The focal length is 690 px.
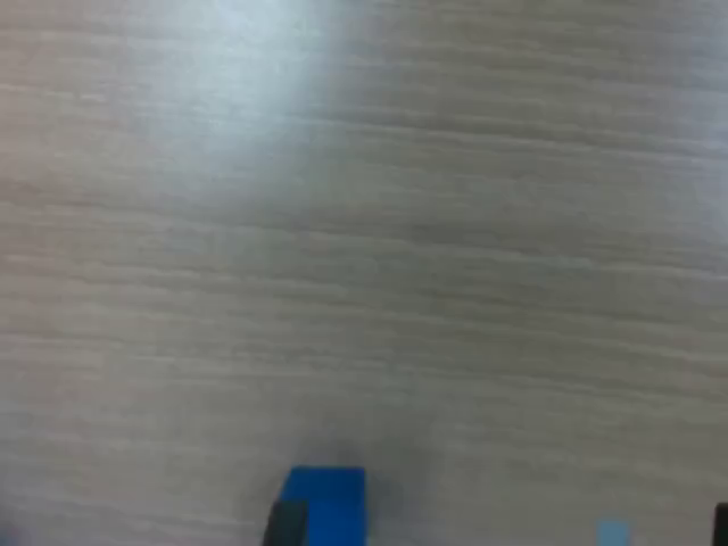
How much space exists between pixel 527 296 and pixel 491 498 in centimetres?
7.0

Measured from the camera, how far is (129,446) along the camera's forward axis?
0.797 ft

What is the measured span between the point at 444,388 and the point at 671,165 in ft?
0.34

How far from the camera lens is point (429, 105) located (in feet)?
0.74

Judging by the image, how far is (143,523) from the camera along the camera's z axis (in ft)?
0.81

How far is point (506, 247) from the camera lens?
0.23m

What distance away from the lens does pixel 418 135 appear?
0.747ft

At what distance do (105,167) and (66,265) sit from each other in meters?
0.04

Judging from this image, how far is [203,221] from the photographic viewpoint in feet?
0.77

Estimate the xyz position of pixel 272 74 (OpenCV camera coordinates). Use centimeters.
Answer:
(-3.0, -6.6, 22.8)

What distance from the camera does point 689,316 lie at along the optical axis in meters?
0.23

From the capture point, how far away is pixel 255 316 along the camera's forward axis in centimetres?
23.6

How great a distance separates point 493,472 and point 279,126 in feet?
0.45

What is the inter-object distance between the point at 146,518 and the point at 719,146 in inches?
8.98

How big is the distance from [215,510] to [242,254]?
0.295ft

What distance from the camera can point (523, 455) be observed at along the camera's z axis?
237 millimetres

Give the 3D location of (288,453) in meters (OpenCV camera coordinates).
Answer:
(-0.026, 0.061, 0.240)

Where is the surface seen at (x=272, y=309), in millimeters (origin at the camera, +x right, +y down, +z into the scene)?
(-31, 12, 236)
